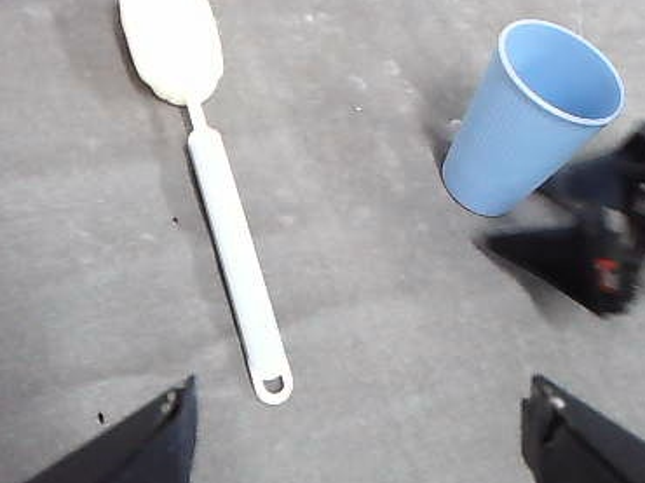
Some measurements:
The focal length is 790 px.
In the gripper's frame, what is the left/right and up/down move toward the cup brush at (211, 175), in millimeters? Left 83 mm; down 45 mm
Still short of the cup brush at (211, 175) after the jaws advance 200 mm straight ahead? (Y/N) Y
